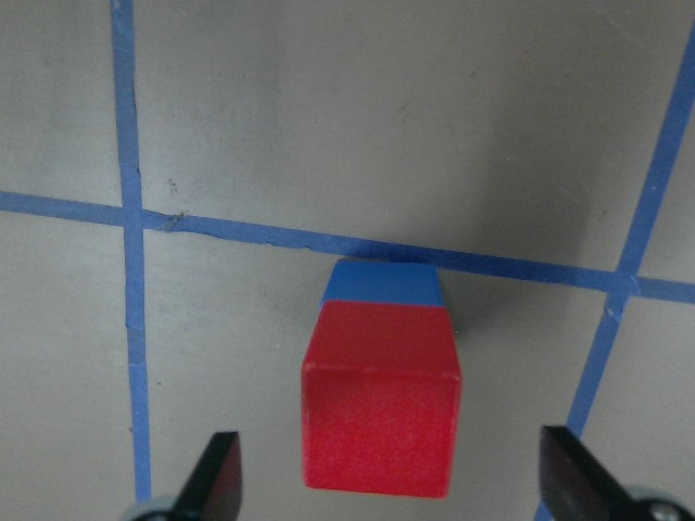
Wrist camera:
what in-plane offset gets the end effector aligned with the red block in the wrist cam view
Options: left 0.2 centimeters / up 2.5 centimeters | left 0.2 centimeters / down 2.5 centimeters
left 0.2 centimeters / up 2.5 centimeters
Report the depth value at the red block.
Options: 7.9 centimeters | 15.4 centimeters
15.4 centimeters
